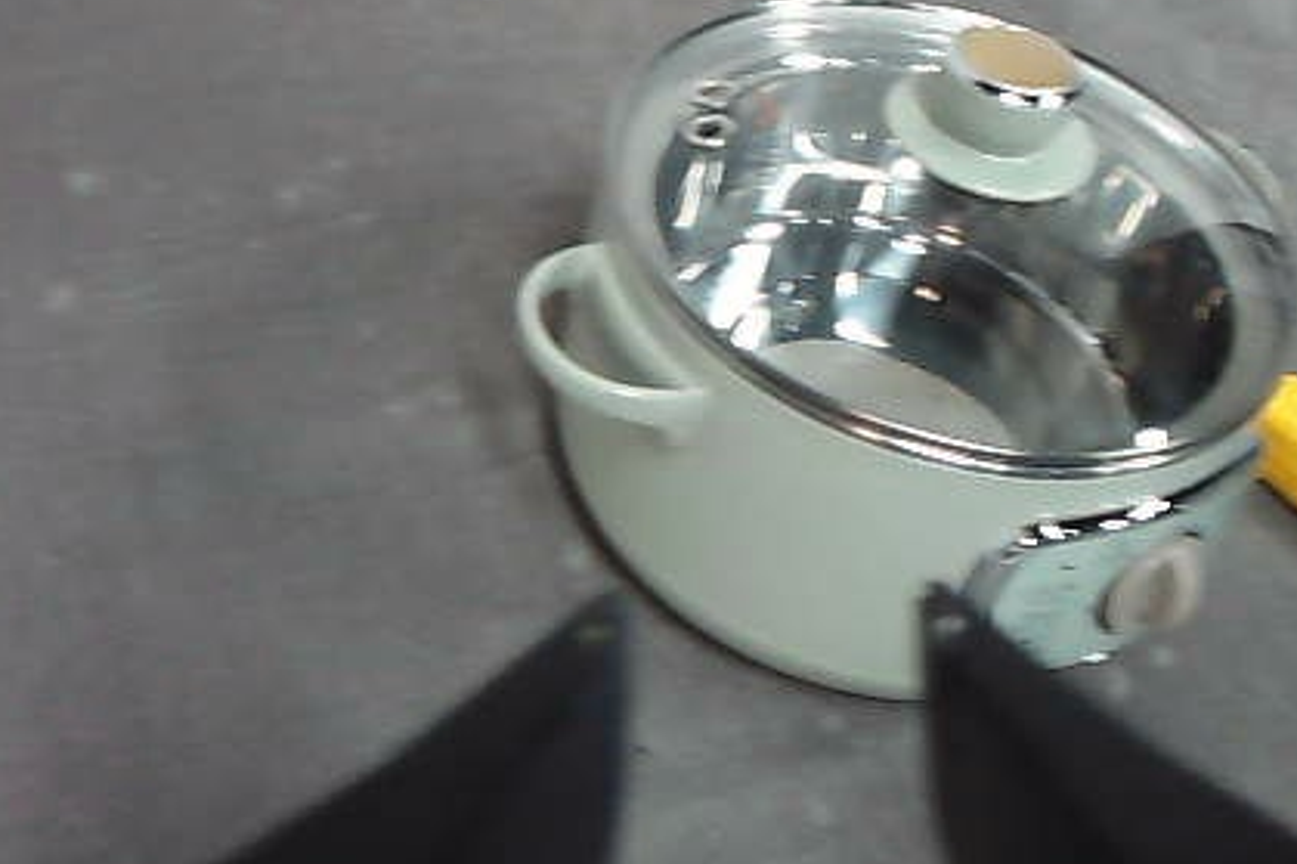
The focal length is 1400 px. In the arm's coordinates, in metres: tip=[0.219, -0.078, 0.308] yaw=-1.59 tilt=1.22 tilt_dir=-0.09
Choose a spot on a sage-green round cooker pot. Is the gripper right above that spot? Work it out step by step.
Sage-green round cooker pot: at (784, 518)
Spot straight below the gripper: below the picture
Gap right in the picture: about 0.041 m
Gap up in the picture: about 0.196 m
Picture right, in the arm's axes = (cos(yaw), sin(yaw)) = (cos(-1.59), sin(-1.59)) = (-0.019, -1.000)
Picture up, in the arm's axes = (-sin(yaw), cos(yaw)) = (1.000, -0.019)
Move = gap right * picture right + gap up * picture up = 0.041 * (-0.019, -1.000) + 0.196 * (1.000, -0.019) = (0.195, -0.045) m
Goal = tip + move = (0.219, -0.078) + (0.195, -0.045) = (0.414, -0.123) m
Distance to move = sqrt(0.195^2 + (-0.045)^2) = 0.200 m
Lined up (within 0.02 m)? 0.200 >= 0.02, so no
